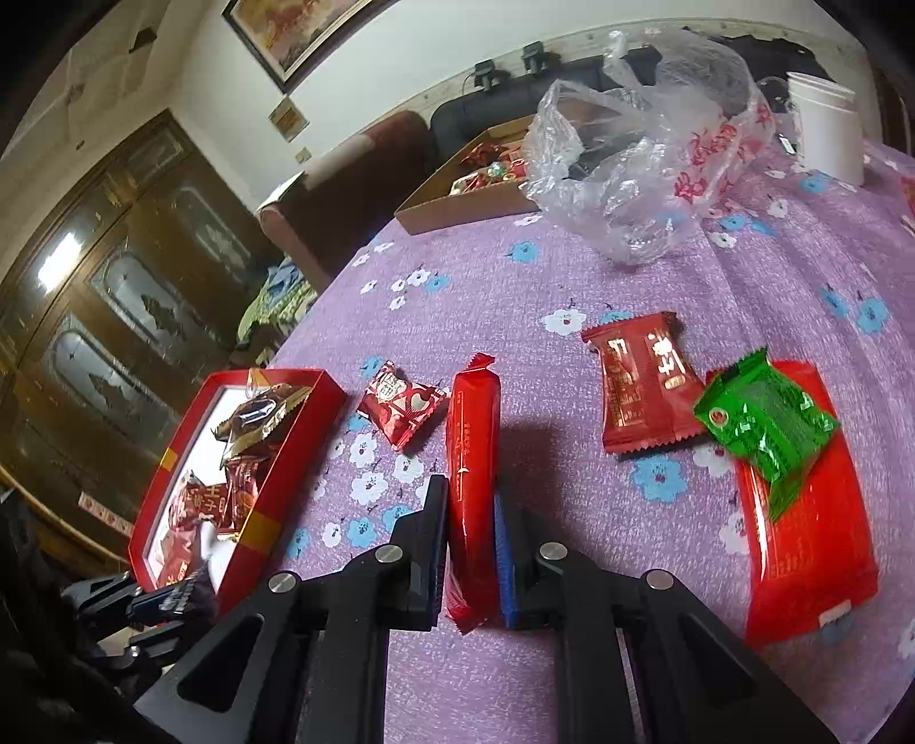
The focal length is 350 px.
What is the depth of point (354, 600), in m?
0.06
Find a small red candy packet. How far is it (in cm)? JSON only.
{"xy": [404, 410], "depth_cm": 19.9}
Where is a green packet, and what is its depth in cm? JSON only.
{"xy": [767, 427], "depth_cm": 8.5}
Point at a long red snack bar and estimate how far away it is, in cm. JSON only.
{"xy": [472, 487], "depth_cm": 10.7}
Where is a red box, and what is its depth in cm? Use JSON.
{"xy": [286, 498], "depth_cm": 20.8}
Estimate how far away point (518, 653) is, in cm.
10.8
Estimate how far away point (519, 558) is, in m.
0.08
